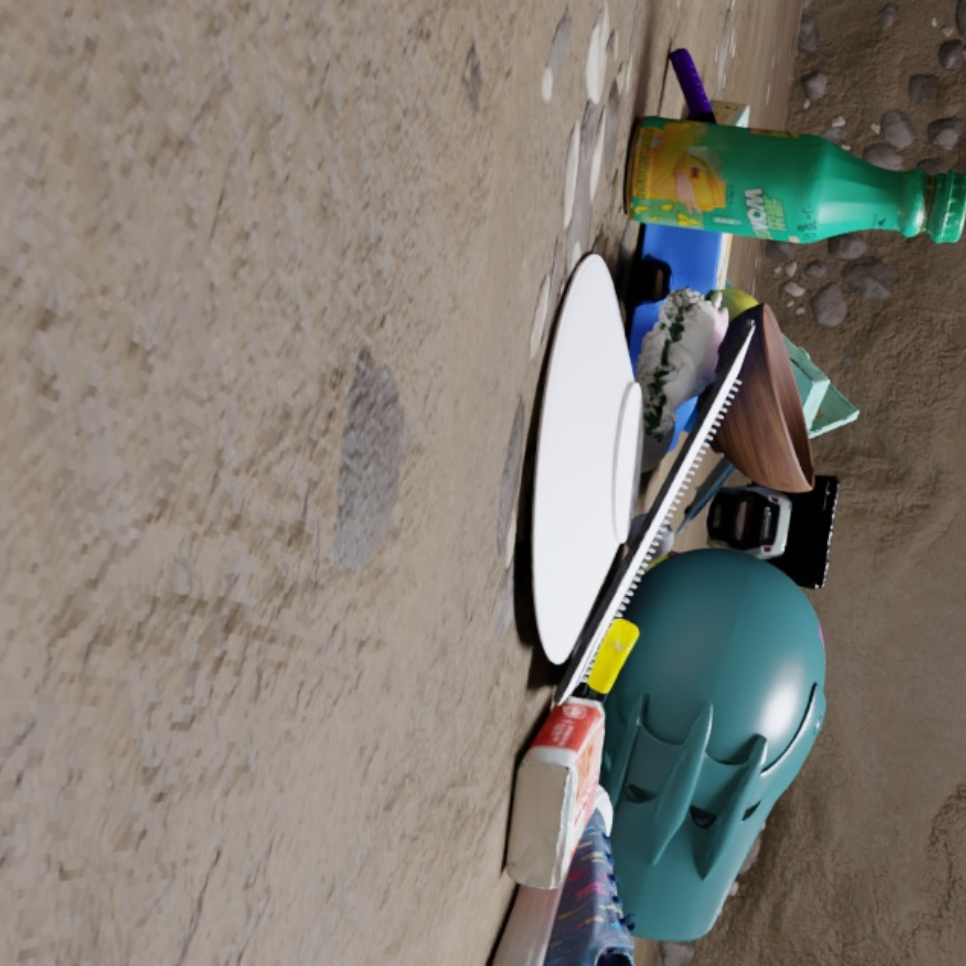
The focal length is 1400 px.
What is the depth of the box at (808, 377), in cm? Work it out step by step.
Edges: (732, 288), (828, 433)
True size ~ 16.5 cm
Size in pixels = sqrt((828 - 732)**2 + (433 - 288)**2) = 174 px
Distance from the camera = focal length * true size / size in pixels = 1400 * 16.5 / 174 = 132.8 cm
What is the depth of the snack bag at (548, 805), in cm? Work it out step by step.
Edges: (571, 696), (542, 890)
True size ~ 11.7 cm
Size in pixels = sqrt((571 - 542)**2 + (890 - 696)**2) = 196 px
Distance from the camera = focal length * true size / size in pixels = 1400 * 11.7 / 196 = 83.6 cm
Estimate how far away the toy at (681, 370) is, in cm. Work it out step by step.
Edges: (697, 290), (651, 435)
True size ~ 9.6 cm
Size in pixels = sqrt((697 - 651)**2 + (435 - 290)**2) = 152 px
Distance from the camera = focal length * true size / size in pixels = 1400 * 9.6 / 152 = 88.4 cm
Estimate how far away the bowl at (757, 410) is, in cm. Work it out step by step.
Edges: (756, 303), (786, 493)
True size ~ 14.8 cm
Size in pixels = sqrt((786 - 756)**2 + (493 - 303)**2) = 192 px
Distance from the camera = focal length * true size / size in pixels = 1400 * 14.8 / 192 = 107.9 cm
